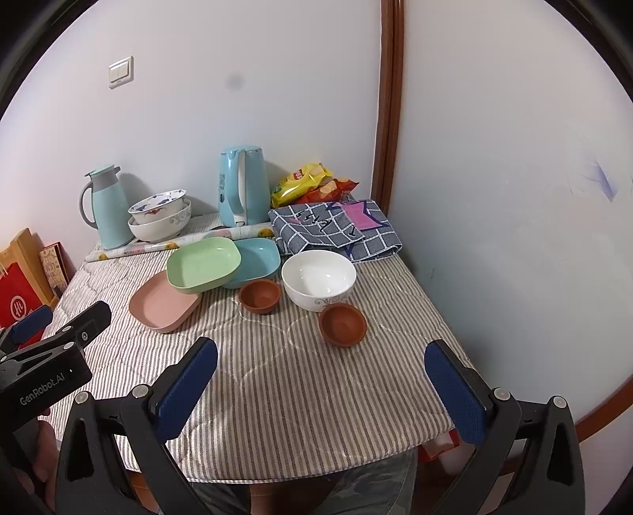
Q: Which has the lower depth value, the white bowl @ (318,279) or the striped cloth @ (308,396)?
A: striped cloth
Q: Estimate how far the striped cloth @ (308,396) lies from point (191,442) in the physical scene. (in m) Leave out the unit.
A: 0.172
Q: Work out how far point (285,422) is from the camera's viewpoint. (in m) Leave out the unit.
A: 0.259
Q: For the log: distance between the white bowl @ (318,279) and point (285,422) (m)? Leave out the unit.
A: 0.252
Q: Along the optical axis, what's the offset from point (191,442) to point (511,138) (m)? Leave out the unit.
A: 0.062
Q: Is point (374,426) or is point (242,260) the farther one from the camera?
A: point (242,260)
Q: What's the depth of point (347,102) in this frame (m)? Leave out the unit.
A: 0.606
Q: How far away from the viewer does point (350,82) sit (m)? Leave out the unit.
A: 0.567
